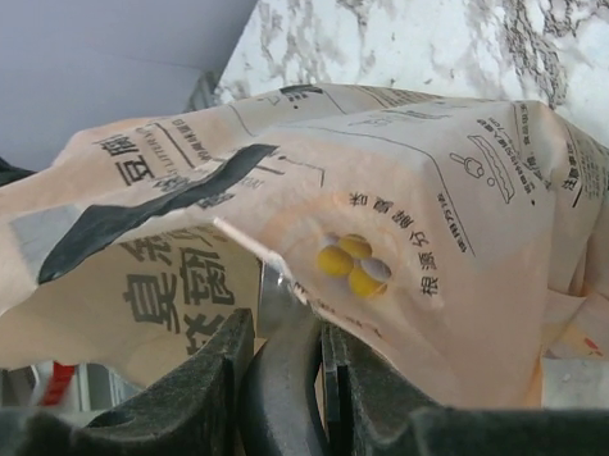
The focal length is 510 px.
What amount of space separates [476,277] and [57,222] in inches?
4.60

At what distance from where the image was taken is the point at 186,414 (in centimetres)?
7.2

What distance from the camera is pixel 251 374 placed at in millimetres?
106

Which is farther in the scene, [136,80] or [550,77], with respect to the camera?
[136,80]

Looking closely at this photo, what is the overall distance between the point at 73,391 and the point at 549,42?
7.449 ft

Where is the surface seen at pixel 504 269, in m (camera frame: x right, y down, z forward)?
(0.058, 0.012, 0.145)

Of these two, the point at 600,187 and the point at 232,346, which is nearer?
the point at 232,346

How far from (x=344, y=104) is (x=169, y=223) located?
0.434ft

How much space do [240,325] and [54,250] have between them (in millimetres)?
53

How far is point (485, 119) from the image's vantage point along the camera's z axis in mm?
171

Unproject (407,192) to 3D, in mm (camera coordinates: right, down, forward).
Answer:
(27, -9, 134)

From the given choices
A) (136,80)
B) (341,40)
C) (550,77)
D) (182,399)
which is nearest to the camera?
(182,399)

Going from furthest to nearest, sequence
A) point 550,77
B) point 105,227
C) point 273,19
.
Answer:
point 273,19
point 550,77
point 105,227

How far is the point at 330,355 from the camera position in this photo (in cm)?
10.8

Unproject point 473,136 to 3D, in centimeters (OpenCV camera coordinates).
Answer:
(5.3, -2.9, 16.0)

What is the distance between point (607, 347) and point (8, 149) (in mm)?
706

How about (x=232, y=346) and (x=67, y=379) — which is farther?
(x=67, y=379)

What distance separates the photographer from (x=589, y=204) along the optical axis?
18.1cm

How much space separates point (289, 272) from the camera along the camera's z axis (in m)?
0.121

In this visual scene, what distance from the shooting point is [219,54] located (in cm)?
64.5

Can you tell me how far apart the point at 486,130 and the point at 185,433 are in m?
0.140

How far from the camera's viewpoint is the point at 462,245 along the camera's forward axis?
0.136 metres

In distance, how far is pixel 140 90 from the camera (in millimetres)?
654
